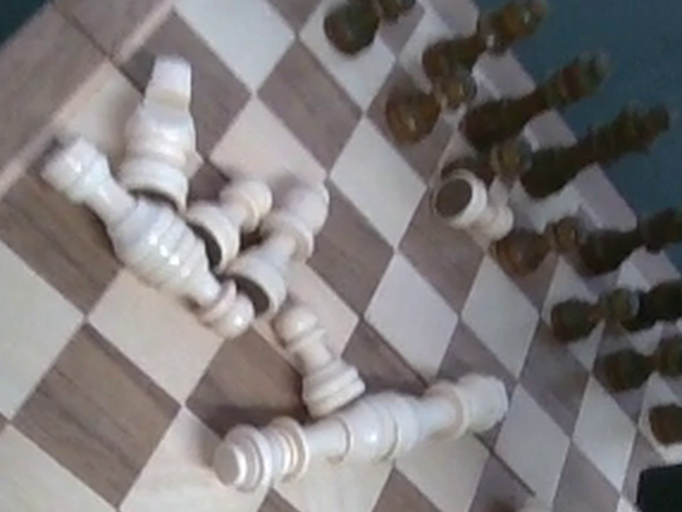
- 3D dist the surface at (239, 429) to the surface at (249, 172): 3 inches.
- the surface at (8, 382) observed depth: 7 inches.
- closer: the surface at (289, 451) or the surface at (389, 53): The surface at (289, 451).
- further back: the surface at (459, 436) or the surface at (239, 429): The surface at (459, 436).
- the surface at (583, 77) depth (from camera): 12 inches.
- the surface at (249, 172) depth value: 10 inches.
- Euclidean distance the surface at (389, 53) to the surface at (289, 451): 6 inches.
